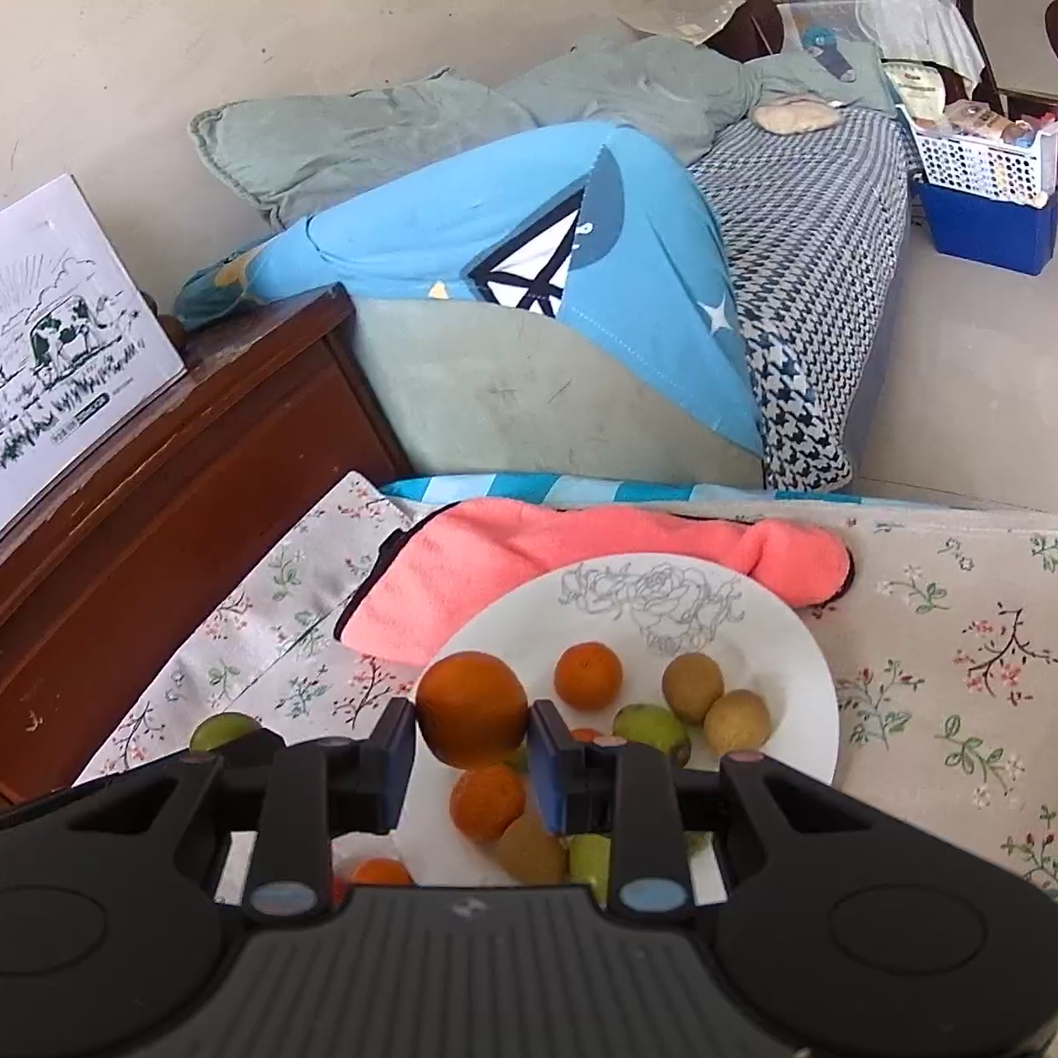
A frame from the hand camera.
Query: What is the Euclidean distance between the orange @ x=585, y=670 and the floral cloth @ x=983, y=644?
[a] 4.4 inches
[b] 7.7 inches
Result: [b]
Query: Give me the width of the orange @ x=585, y=670, please.
[a] 2.0 inches
[b] 1.2 inches
Result: [b]
Query: What's nearer the camera in this picture, the pink towel @ x=459, y=560 or the floral cloth @ x=983, y=644?
[a] the pink towel
[b] the floral cloth
Result: [b]
Query: Determine whether the blue cover @ x=581, y=222 or the green fruit @ x=646, y=724 is closer to the camera.
[a] the blue cover
[b] the green fruit
Result: [b]
